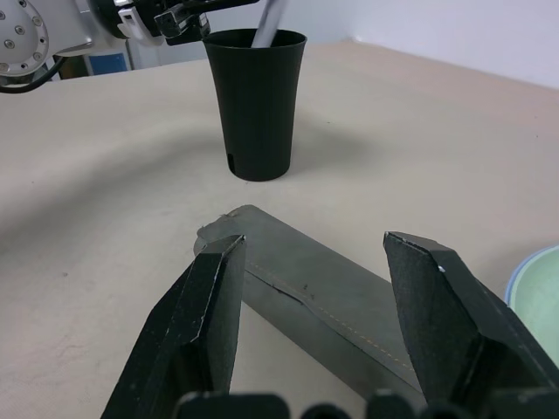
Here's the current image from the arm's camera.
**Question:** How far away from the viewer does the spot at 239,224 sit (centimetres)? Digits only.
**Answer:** 20.6

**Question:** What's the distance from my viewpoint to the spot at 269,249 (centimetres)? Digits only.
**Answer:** 18.9

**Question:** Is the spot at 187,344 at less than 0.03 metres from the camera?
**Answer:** no

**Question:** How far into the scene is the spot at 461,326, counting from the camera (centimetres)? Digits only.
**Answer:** 6.5

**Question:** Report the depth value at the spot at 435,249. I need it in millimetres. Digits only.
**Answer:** 80

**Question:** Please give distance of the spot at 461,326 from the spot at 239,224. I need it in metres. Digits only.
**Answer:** 0.152

